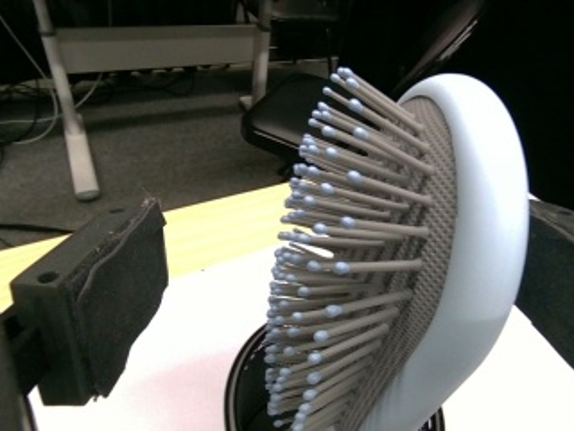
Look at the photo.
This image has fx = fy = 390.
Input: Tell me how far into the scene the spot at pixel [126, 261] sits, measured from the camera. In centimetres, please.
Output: ~8 centimetres
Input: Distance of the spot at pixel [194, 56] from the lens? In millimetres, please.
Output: ~1521 millimetres
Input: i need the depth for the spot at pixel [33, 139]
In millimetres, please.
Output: ~1455 millimetres
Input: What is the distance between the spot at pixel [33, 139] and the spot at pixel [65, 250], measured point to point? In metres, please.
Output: ~1.66 metres
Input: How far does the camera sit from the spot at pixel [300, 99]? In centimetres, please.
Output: ~104 centimetres
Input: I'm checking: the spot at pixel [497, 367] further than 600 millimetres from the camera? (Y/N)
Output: N
